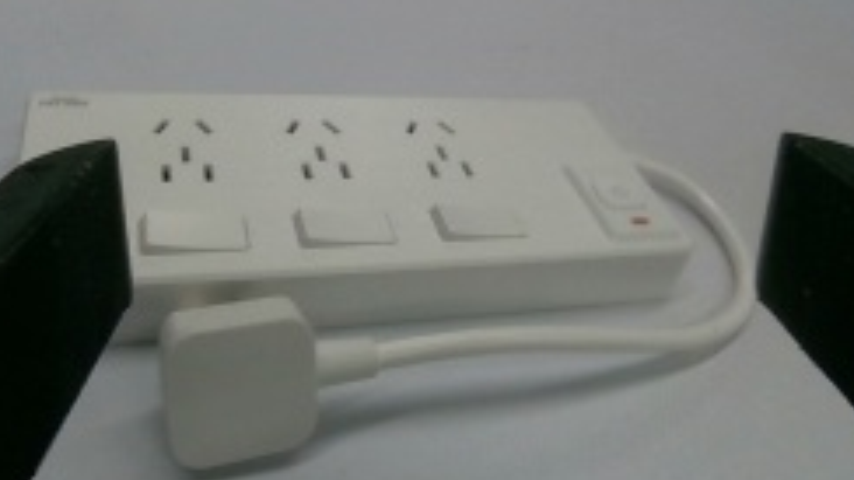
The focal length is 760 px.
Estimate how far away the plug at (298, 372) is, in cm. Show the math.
True size ~ 5.2 cm
Edges: (167, 395), (374, 360)
Size in the image = sqrt((374 - 167)**2 + (395 - 360)**2) = 210 px
Depth = focal length * true size / size in the image = 760 * 5.2 / 210 = 18.8 cm
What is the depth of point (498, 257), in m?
0.23
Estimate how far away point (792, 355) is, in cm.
25.3
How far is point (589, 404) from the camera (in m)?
0.22
